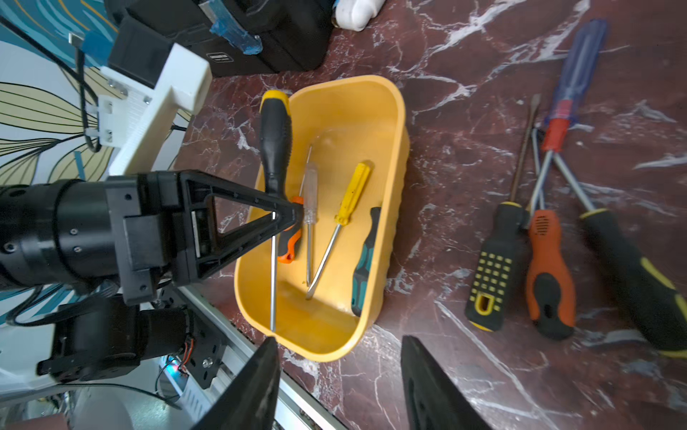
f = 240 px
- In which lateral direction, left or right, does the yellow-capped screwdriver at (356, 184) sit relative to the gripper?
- Right.
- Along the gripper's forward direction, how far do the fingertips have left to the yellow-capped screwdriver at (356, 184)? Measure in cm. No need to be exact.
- 19 centimeters.
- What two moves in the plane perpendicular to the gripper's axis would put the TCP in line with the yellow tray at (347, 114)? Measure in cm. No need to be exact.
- Right by 1 centimeter and up by 6 centimeters.
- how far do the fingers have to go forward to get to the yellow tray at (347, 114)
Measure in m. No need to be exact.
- 0.24 meters.
